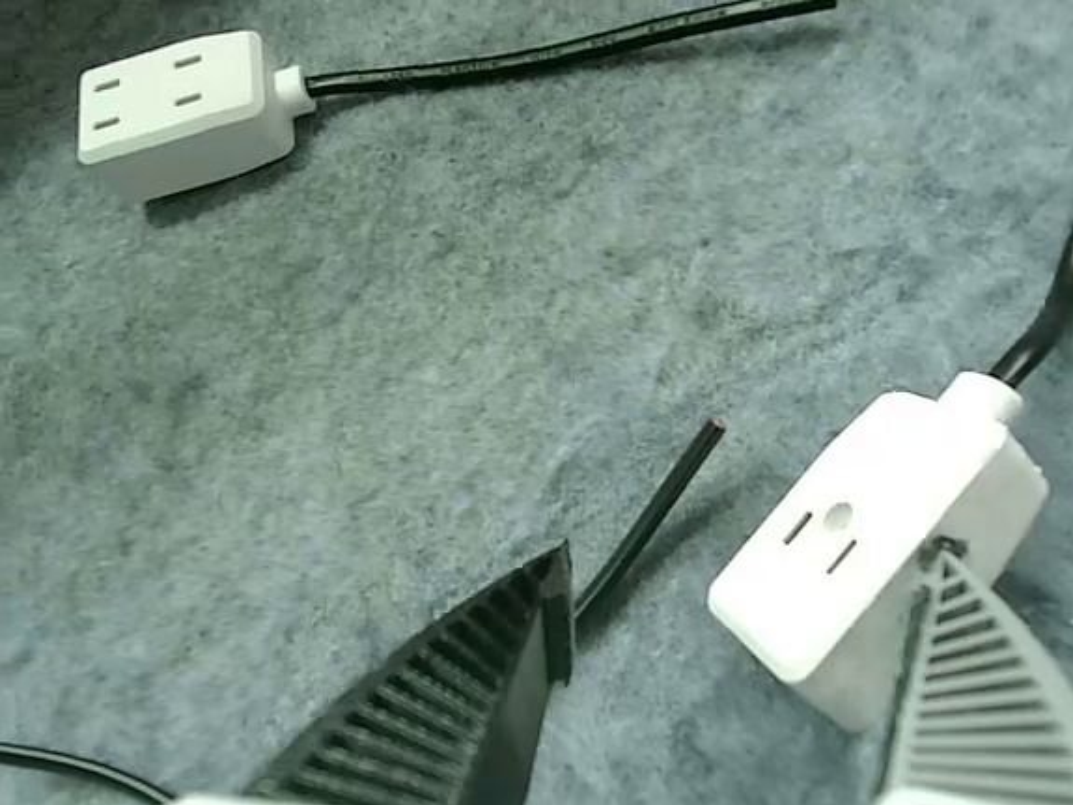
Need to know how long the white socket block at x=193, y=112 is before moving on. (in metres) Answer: 0.055 m
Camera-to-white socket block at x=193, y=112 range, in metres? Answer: 0.201 m
